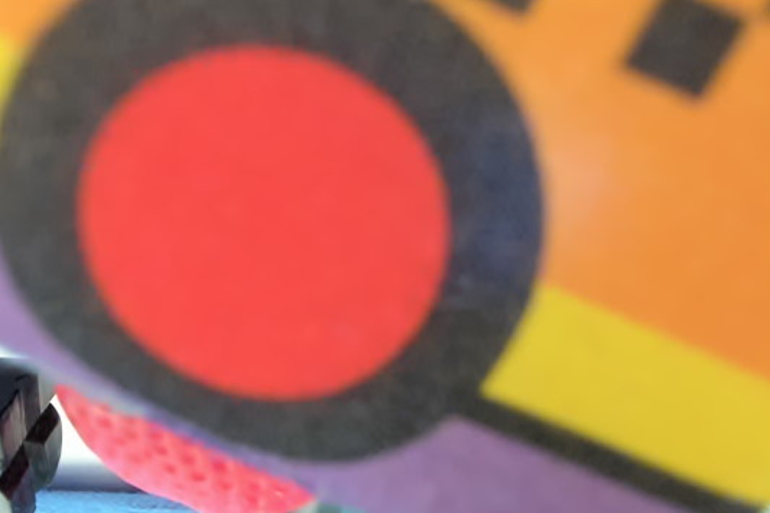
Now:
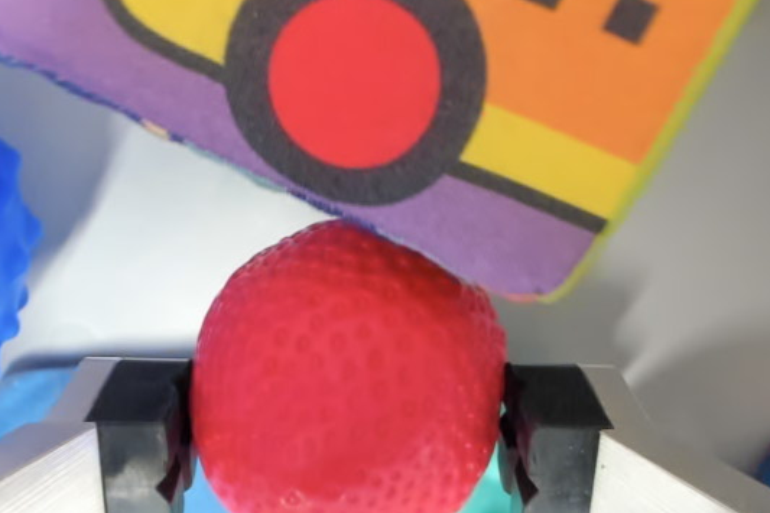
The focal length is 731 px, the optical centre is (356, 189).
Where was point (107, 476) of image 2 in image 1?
moved
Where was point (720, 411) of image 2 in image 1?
out of view
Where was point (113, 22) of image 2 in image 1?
out of view
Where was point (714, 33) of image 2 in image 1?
out of view
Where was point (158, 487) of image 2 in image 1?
moved
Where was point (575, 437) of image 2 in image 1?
out of view
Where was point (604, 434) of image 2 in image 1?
out of view
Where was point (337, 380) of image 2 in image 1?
out of view
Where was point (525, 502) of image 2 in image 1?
out of view
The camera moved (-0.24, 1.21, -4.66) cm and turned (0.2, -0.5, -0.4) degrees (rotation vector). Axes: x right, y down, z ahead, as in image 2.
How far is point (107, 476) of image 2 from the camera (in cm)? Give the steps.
Match in image 1: it moved, so can't triangulate
Estimated depth ≈ 9.5 cm
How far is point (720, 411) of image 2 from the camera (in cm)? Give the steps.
Match in image 1: out of view, so can't triangulate
Estimated depth ≈ 17.2 cm
